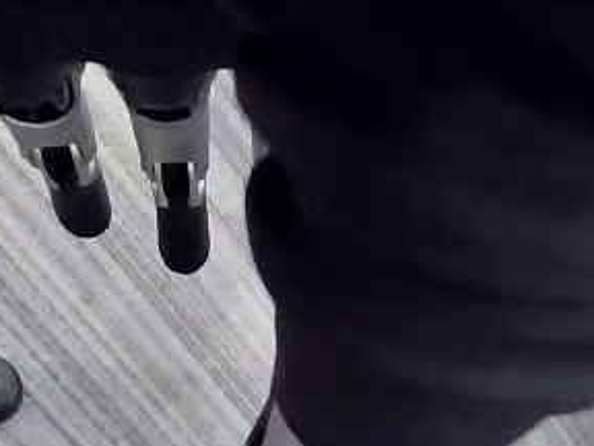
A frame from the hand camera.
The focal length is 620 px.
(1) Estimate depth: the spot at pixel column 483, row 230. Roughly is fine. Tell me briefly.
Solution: Looks like 7 centimetres.
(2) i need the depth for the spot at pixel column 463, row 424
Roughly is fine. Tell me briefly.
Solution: Depth: 10 centimetres.
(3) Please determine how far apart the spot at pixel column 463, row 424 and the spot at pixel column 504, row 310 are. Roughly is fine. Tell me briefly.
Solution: Roughly 3 centimetres.
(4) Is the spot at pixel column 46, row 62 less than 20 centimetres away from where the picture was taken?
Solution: Yep
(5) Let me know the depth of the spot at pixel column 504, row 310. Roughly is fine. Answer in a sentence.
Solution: The spot at pixel column 504, row 310 sits about 8 centimetres away.
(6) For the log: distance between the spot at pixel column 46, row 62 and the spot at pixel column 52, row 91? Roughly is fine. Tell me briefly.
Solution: About 3 centimetres.
